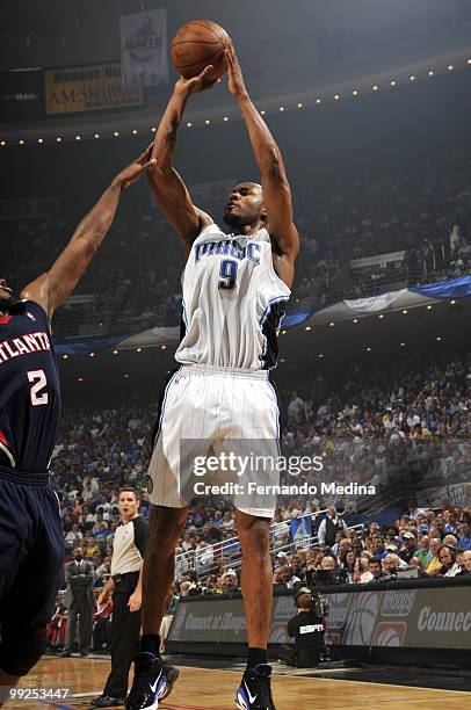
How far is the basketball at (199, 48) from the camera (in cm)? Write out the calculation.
Endpoints: (208, 20), (208, 84)
True size: about 32.7 cm
Size in pixels = 84 - 20 = 64 px
Focal length: about 940 px
Distance = focal length * true size / size in pixels = 940 * 32.7 / 64 = 480.3 cm
